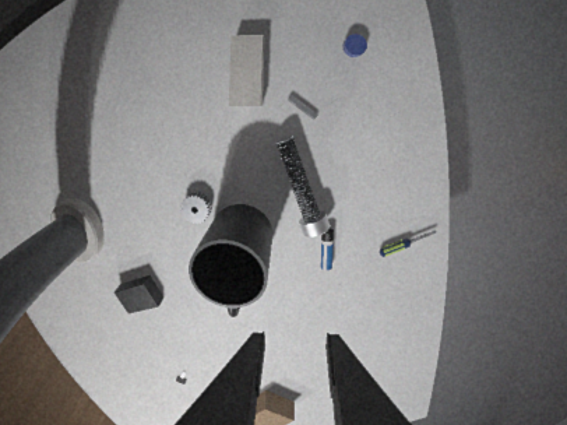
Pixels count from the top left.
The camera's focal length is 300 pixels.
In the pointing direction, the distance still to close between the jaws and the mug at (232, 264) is 8.7 inches.
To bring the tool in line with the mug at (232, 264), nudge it left.
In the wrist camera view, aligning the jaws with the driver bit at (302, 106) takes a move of 0.2 inches to the right and 3.1 inches up.
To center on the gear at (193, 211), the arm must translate left.
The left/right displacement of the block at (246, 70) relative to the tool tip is 2.0 inches to the left.
